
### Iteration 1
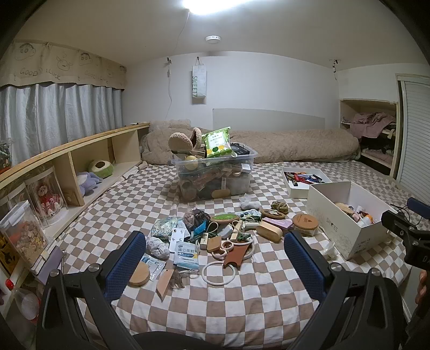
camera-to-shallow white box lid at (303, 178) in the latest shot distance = 0.863m.

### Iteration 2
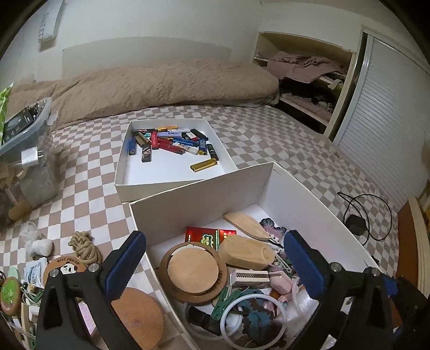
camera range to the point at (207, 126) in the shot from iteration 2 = 0.547m.

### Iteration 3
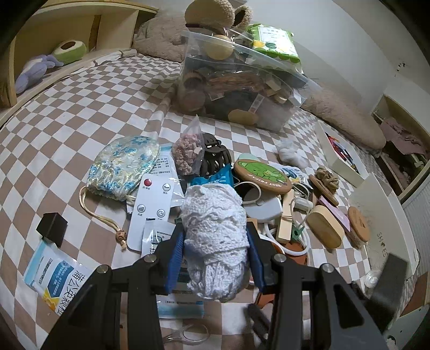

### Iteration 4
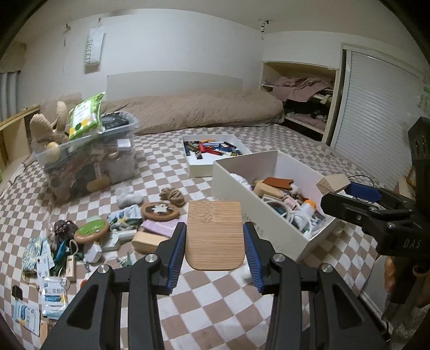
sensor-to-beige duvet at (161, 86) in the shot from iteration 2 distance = 0.626m.
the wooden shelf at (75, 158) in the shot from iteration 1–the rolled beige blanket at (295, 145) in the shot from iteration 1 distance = 1.499m.
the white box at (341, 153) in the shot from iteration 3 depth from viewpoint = 0.556m.
